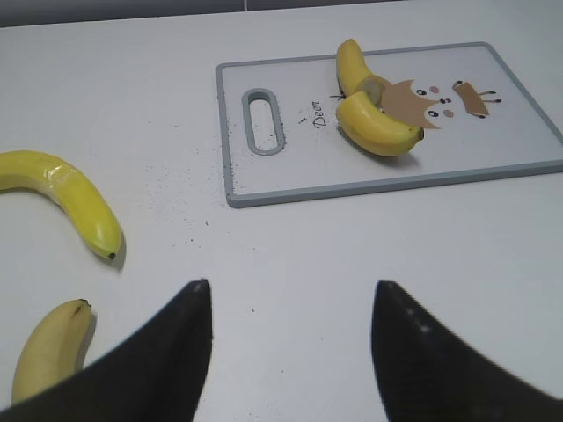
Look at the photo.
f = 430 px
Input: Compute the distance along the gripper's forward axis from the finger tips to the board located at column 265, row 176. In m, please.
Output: 0.307 meters
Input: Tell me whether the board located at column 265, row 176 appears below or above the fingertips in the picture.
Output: Above
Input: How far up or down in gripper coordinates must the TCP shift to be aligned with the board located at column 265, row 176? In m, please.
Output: Down: 0.057 meters
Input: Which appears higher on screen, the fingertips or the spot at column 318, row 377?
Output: The fingertips
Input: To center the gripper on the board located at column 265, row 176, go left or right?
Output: Left
